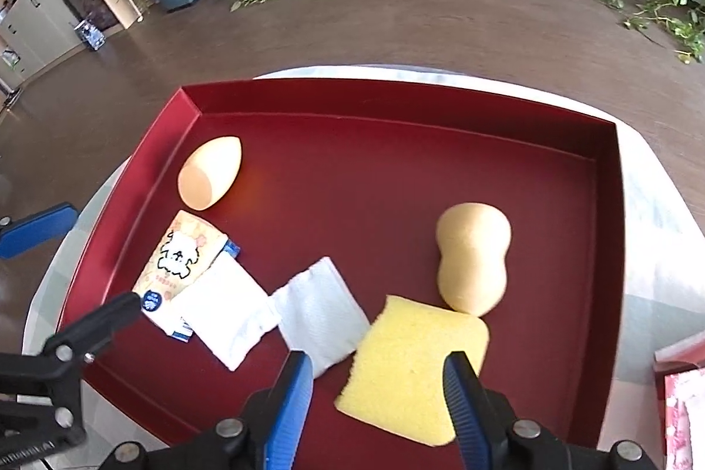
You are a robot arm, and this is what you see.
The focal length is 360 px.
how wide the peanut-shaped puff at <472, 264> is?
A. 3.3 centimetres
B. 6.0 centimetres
A. 3.3 centimetres
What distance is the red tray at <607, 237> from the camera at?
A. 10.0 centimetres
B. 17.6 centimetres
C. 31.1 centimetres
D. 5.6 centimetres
B. 17.6 centimetres
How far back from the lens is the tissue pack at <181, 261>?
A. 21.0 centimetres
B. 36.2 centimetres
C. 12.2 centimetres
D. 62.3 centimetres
A. 21.0 centimetres
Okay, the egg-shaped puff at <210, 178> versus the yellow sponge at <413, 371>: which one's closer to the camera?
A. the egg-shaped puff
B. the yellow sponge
B. the yellow sponge
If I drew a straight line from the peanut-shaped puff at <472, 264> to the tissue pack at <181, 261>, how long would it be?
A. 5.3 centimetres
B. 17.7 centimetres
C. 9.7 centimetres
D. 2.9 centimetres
B. 17.7 centimetres
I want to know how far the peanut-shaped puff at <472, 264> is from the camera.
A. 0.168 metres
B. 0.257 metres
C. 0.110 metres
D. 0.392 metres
A. 0.168 metres
